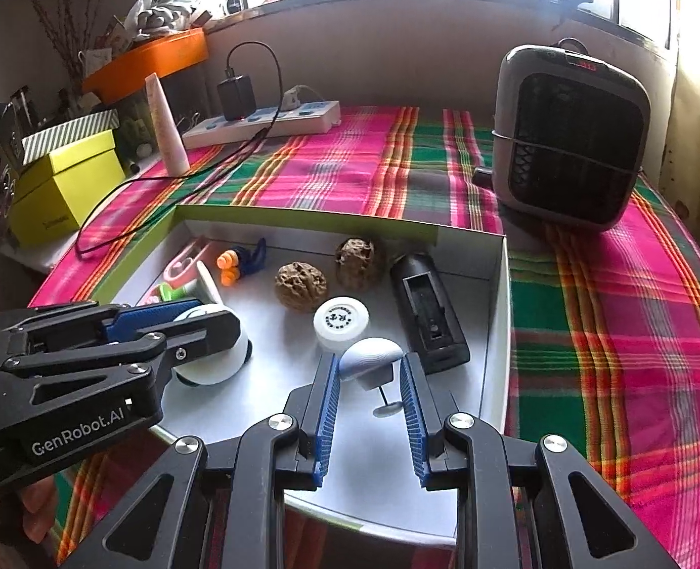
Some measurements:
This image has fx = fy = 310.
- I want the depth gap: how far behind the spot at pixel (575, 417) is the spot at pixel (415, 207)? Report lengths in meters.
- 0.122 m
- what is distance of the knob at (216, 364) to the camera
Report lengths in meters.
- 0.140 m
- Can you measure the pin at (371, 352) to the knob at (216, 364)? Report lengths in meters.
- 0.081 m
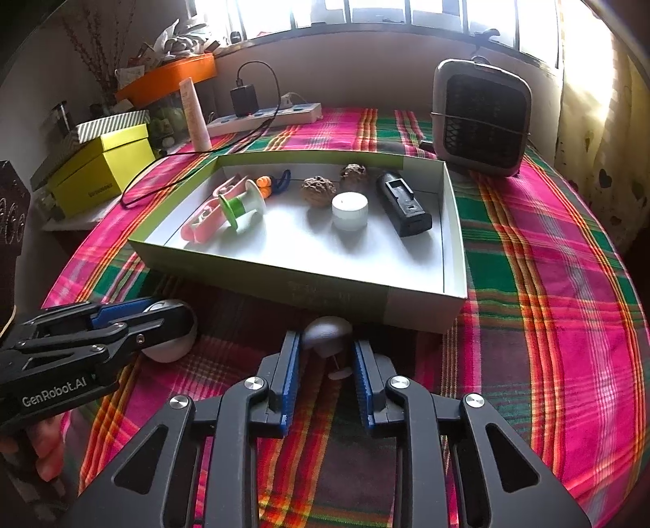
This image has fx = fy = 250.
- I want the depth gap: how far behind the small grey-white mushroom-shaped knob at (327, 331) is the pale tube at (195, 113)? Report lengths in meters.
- 0.212 m
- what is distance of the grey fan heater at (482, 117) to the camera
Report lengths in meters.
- 0.187 m
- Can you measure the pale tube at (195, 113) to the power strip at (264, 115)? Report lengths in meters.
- 0.134 m
